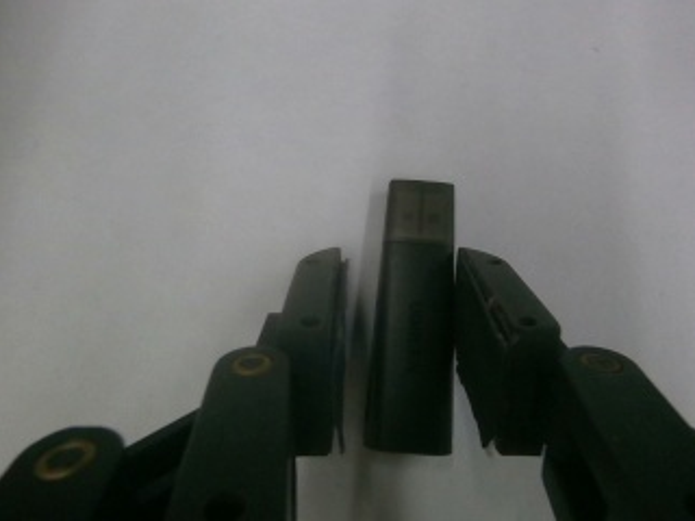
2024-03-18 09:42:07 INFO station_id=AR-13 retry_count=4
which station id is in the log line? AR-13
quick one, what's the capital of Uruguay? Montevideo
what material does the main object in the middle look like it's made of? It looks like dark plastic.
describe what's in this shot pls A dark USB stick, or something shaped like one, lies on a plain whitish surface between two black gripper fingers.
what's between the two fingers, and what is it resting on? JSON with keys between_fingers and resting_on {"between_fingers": "dark USB stick", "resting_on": "whitish surface"}
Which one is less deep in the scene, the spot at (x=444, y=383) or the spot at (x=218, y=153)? spot at (x=444, y=383)
